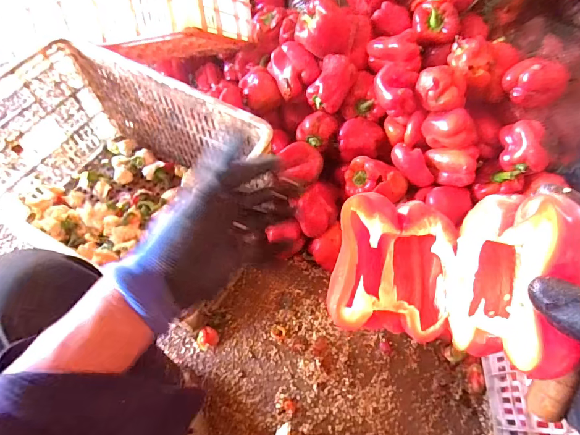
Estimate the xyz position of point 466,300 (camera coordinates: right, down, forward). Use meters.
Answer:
(0.126, 0.059, 0.258)

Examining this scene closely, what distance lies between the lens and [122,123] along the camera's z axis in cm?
97.0

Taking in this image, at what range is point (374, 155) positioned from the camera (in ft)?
2.632

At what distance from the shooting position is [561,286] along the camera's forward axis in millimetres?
189

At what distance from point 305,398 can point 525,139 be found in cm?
63.4

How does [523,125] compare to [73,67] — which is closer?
[523,125]

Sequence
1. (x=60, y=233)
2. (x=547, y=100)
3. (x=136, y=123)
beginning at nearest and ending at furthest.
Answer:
(x=547, y=100) < (x=60, y=233) < (x=136, y=123)

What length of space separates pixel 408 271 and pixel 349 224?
0.075 meters

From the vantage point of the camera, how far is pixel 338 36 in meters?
0.775

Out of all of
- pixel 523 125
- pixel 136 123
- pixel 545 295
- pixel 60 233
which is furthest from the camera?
pixel 136 123

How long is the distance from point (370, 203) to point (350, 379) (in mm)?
559

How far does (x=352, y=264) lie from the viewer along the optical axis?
279 millimetres

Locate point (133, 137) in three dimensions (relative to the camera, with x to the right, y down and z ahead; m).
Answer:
(-0.392, -0.202, 0.982)

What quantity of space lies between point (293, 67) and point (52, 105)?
0.516 metres

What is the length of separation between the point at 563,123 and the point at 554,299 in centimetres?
76.5

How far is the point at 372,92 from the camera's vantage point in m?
0.752

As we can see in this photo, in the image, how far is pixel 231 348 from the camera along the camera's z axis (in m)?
0.761

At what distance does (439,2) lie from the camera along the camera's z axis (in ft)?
2.487

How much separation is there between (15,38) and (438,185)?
95.5 centimetres

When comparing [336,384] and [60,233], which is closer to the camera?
[336,384]

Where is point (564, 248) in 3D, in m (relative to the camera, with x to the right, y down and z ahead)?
(0.154, 0.017, 0.198)

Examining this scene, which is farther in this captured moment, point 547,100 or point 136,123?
point 136,123

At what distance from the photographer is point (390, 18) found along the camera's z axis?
0.801 metres
